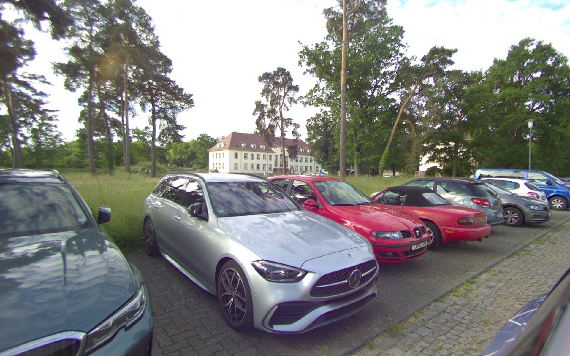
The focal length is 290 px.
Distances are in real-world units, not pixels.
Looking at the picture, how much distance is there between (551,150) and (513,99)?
41.9 feet

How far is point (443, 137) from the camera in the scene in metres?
49.1

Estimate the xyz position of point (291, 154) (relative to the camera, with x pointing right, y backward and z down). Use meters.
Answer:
(1.97, -57.65, -3.75)

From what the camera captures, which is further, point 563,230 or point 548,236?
point 563,230

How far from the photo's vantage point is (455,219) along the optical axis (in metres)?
5.81

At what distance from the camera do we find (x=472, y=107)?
53.9 m

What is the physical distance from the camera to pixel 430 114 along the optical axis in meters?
41.7

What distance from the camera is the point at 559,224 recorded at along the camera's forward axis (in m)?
9.71

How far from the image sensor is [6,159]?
7573 cm

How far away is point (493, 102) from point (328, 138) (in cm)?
3472

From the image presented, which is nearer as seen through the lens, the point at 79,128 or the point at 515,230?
the point at 515,230

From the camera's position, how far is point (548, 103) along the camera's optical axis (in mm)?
50329

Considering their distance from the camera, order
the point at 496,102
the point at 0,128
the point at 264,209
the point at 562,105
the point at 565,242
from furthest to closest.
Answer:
the point at 0,128, the point at 496,102, the point at 562,105, the point at 565,242, the point at 264,209

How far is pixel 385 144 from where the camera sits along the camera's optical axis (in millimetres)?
47537

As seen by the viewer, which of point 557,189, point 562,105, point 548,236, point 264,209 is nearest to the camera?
point 264,209

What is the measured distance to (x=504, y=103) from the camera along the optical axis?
198 feet

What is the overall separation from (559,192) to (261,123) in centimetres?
4702

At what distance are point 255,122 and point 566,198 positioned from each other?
4734cm

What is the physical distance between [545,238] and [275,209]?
7.73m

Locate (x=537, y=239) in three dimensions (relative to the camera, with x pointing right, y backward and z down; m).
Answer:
(6.40, -7.35, 1.55)

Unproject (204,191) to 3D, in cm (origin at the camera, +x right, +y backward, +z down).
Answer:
(-102, -393, 22)

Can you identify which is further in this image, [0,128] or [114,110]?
[0,128]

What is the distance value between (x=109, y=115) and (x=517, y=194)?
53.6 m
